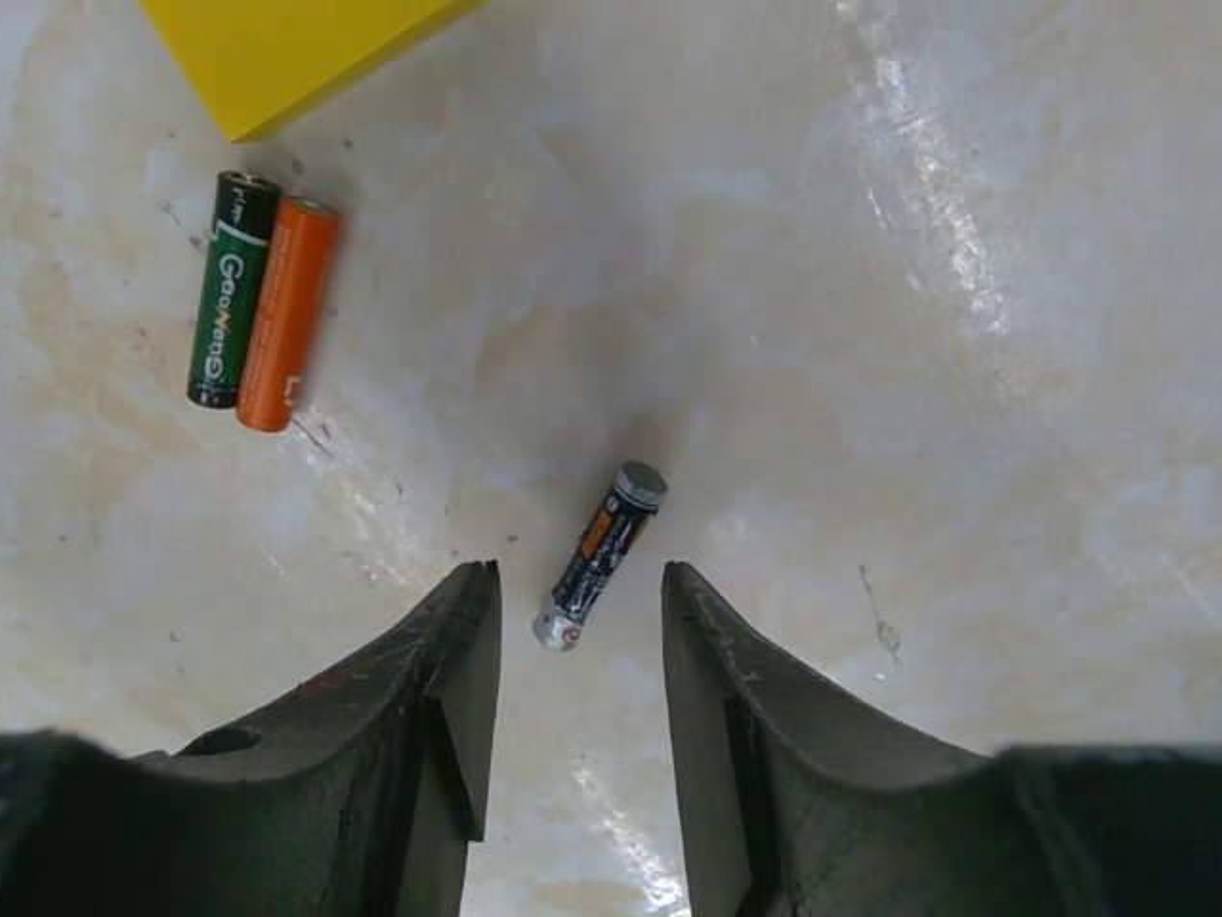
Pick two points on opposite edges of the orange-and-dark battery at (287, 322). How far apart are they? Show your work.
Physical size ≈ 4.3 cm
Opposite edges: (264, 431), (313, 203)
Size in pixels = √((313 - 264)² + (431 - 203)²) = 233 px
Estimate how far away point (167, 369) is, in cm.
16.2
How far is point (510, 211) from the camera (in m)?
0.144
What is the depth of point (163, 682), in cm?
19.4
